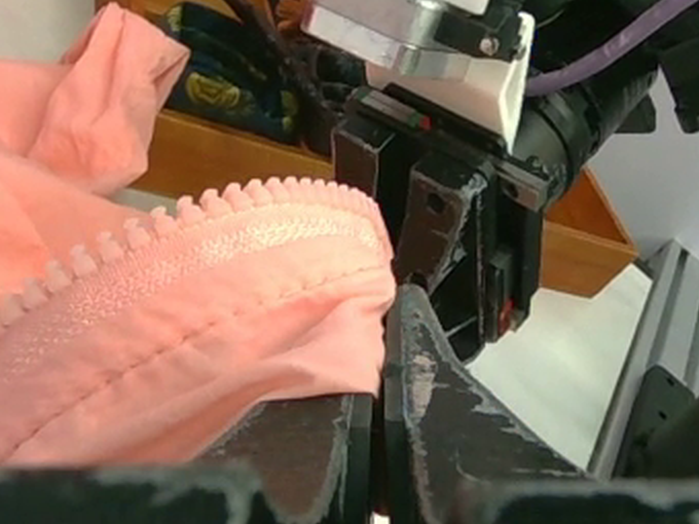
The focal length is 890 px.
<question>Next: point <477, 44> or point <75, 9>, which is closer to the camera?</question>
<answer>Point <477, 44>.</answer>
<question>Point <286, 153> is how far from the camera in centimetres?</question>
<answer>44.1 cm.</answer>
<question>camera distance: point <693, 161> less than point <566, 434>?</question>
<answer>Nope.</answer>
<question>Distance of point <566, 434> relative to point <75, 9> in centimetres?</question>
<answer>37.1 cm.</answer>
